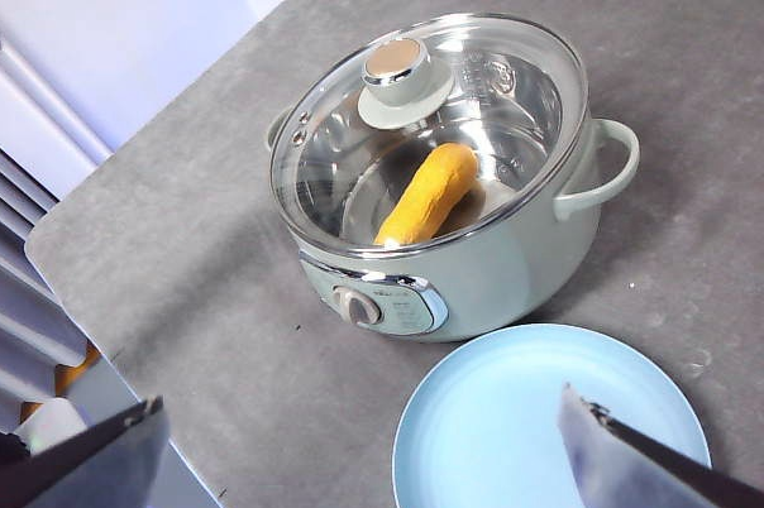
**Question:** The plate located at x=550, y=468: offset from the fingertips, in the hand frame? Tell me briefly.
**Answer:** Estimate: 4.8 inches right, 6.7 inches down and 7.9 inches forward.

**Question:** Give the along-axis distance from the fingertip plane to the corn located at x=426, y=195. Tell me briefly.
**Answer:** 13.1 inches ahead.

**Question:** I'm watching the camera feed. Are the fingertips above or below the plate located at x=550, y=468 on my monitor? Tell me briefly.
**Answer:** The fingertips appear above the plate located at x=550, y=468 in the picture.

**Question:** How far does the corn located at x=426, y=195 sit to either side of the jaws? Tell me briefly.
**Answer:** Should be 1.8 inches right.

